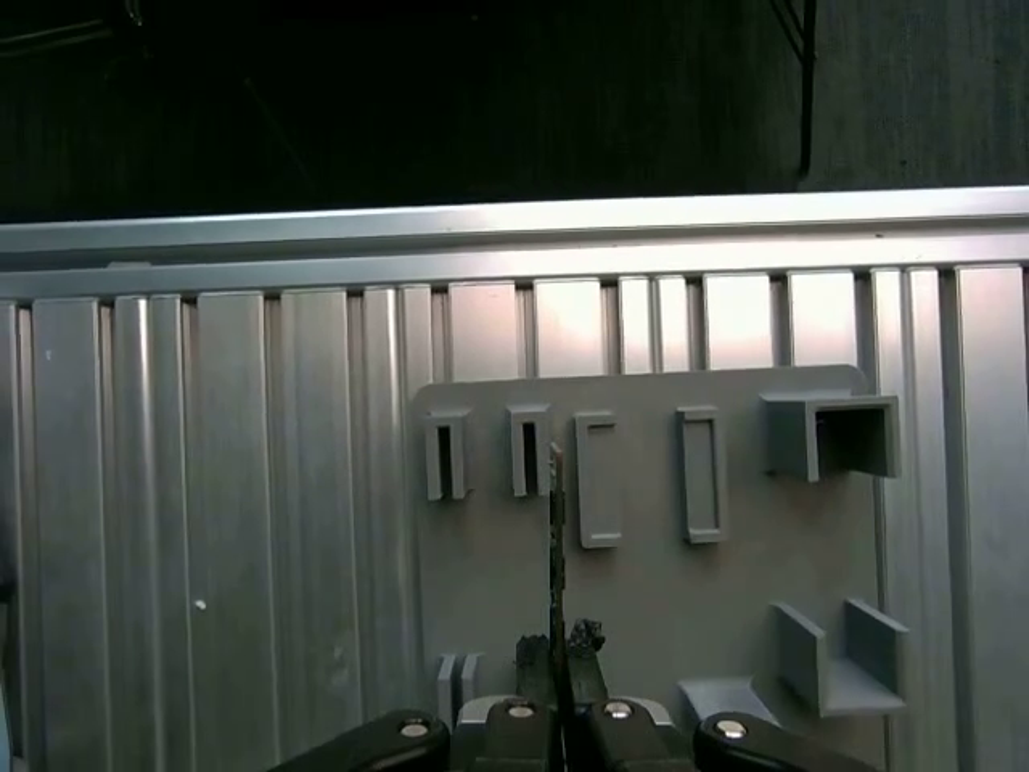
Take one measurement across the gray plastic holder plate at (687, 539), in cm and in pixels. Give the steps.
Real span ≈ 20.7 cm
Edges: (420, 582), (875, 562)
Apparent span = √((875 - 420)² + (582 - 562)²) = 455 px
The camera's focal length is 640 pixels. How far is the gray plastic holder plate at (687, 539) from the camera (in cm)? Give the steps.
Depth = focal length · real span / apparent span = 640 · 20.7 / 455 = 29.1 cm
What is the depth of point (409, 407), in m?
0.295
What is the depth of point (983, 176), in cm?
111.4
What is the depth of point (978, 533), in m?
0.293
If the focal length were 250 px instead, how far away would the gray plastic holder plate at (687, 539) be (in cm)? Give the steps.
Depth = focal length · real span / apparent span = 250 · 20.7 / 455 = 11.4 cm
